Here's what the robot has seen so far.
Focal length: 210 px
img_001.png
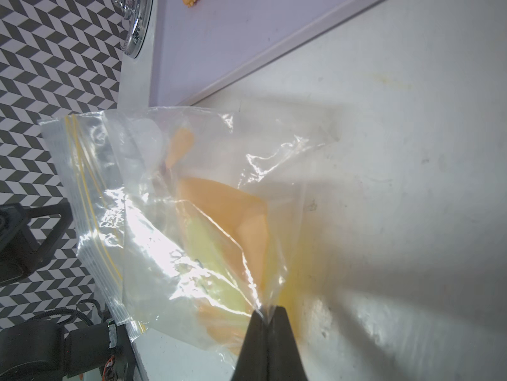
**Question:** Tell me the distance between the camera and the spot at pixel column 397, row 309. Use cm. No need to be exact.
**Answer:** Approx. 8 centimeters

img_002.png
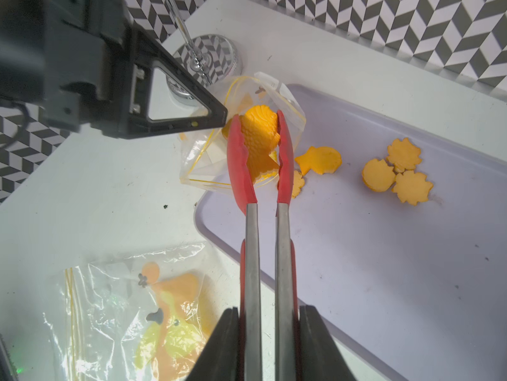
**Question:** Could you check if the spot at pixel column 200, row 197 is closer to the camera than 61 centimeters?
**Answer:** Yes

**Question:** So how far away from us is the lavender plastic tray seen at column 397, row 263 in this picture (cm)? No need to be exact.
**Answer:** Approx. 25 centimeters

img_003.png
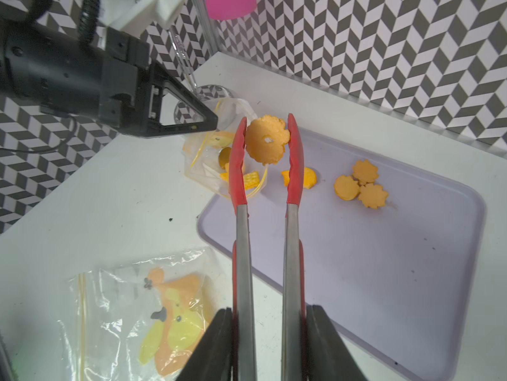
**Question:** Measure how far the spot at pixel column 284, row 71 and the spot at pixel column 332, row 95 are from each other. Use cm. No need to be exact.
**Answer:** Approx. 14 centimeters

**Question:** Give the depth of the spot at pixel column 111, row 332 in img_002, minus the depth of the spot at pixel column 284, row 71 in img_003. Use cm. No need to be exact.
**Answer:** -27 centimeters

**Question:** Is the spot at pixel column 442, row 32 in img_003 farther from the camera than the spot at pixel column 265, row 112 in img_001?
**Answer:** Yes

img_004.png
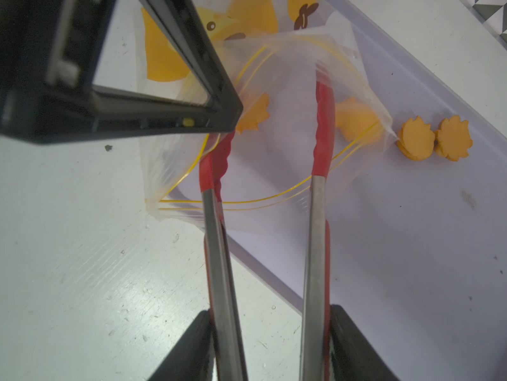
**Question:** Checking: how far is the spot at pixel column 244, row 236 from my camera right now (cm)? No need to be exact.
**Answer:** Approx. 20 centimeters

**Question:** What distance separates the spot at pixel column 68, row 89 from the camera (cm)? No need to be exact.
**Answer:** Approx. 6 centimeters

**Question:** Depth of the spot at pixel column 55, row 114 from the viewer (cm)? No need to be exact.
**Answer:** Approx. 6 centimeters

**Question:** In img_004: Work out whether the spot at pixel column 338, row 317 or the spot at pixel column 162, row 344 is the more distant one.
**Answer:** The spot at pixel column 162, row 344

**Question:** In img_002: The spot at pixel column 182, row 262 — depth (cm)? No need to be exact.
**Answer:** Approx. 29 centimeters

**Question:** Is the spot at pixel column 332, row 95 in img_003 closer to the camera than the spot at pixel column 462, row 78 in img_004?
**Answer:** No

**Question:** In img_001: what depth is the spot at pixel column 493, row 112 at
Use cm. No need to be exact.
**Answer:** Approx. 7 centimeters

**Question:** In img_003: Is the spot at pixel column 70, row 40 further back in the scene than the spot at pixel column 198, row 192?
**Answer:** No

